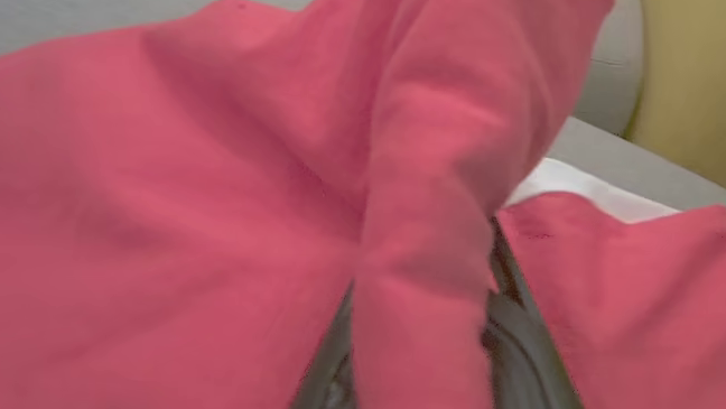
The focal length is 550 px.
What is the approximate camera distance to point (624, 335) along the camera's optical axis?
178mm

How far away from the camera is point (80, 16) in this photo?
0.269 m

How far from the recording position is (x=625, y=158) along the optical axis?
0.356 m

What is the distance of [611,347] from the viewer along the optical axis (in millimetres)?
176

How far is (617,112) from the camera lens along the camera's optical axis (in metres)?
0.521

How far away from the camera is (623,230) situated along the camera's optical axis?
21.7 cm

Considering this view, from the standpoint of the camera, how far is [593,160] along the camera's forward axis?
330mm

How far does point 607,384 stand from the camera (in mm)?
170

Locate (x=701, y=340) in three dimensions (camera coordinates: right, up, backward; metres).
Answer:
(0.123, -0.050, -0.189)

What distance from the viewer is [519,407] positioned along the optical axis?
0.206ft

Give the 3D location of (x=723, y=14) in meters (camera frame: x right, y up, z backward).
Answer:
(0.329, 0.175, -0.461)

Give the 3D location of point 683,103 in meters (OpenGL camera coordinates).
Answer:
(0.297, 0.093, -0.476)
